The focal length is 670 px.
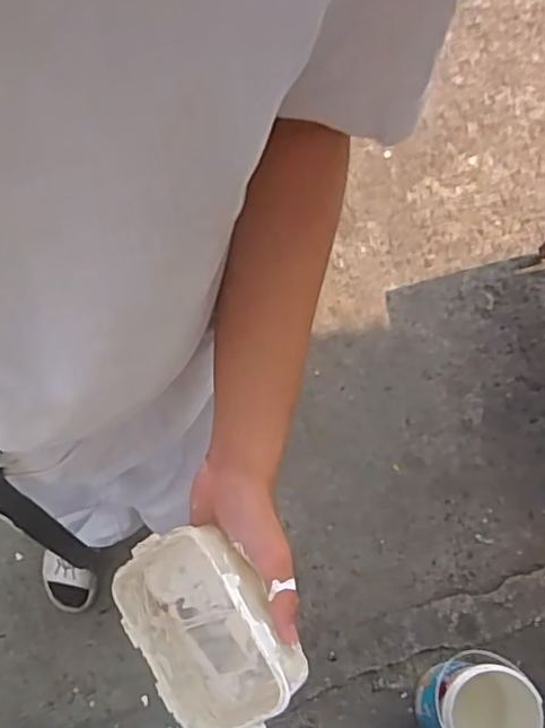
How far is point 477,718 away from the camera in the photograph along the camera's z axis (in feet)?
3.907

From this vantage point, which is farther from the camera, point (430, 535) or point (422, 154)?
point (422, 154)

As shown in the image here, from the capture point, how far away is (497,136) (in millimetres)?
1921

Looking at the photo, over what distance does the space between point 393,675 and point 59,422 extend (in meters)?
1.228

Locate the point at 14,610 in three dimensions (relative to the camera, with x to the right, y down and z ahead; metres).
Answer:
(-0.563, 0.533, 1.328)

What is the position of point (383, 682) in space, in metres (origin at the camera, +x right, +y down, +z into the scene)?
(0.240, 0.686, 1.349)

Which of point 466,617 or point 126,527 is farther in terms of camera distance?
point 466,617

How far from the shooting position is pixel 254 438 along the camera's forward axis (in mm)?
460

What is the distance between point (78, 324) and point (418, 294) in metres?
1.489

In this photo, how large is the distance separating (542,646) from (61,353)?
143.7cm

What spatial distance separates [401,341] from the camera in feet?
5.516

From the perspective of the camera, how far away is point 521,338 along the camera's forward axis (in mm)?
1726

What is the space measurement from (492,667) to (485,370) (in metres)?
0.709

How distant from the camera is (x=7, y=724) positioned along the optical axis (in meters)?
1.248

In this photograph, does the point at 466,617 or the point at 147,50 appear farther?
the point at 466,617

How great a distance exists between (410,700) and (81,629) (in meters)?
0.727

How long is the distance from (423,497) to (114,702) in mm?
828

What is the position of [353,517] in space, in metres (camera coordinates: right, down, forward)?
(0.183, 0.360, 1.514)

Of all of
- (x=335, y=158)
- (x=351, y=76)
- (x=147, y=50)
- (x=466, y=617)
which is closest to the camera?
(x=147, y=50)

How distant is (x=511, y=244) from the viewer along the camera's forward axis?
1.816 meters

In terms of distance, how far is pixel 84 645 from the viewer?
1315mm

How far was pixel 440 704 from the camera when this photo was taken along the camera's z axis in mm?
1207

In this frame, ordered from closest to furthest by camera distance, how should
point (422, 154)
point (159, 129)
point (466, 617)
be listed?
point (159, 129), point (466, 617), point (422, 154)
